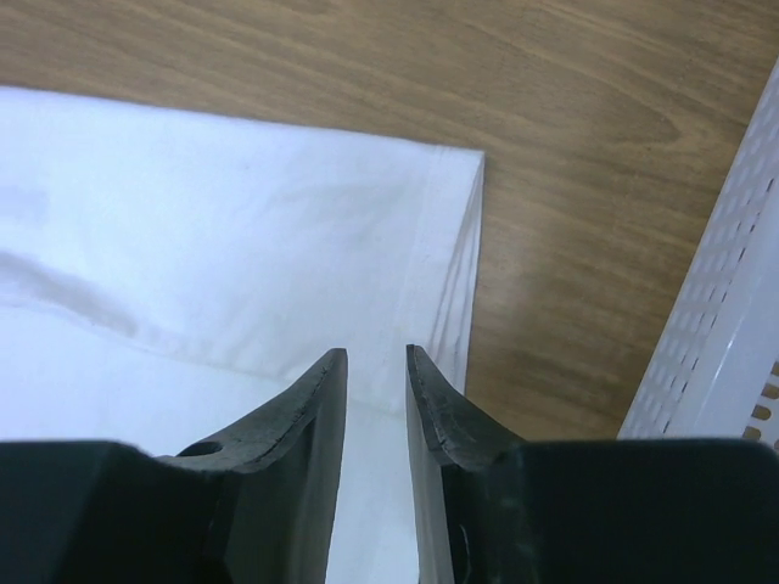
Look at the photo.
### If the robot picked up the basket at (710, 383), which horizontal direction would it need to carry it to reach the cloth at (190, 254)?
A: left B: right
A: left

### Using the cloth at (190, 254) as the anchor, which vertical direction in the image is the basket at (710, 383)? Pick up or down.
A: up B: down
B: down

